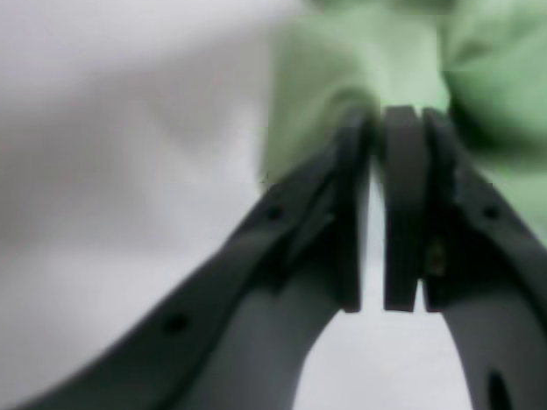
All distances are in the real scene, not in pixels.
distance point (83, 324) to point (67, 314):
0.9 cm
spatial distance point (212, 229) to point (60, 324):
7.3 cm
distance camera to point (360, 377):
22.3 cm
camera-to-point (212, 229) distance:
23.8 cm
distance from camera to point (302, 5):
25.3 cm
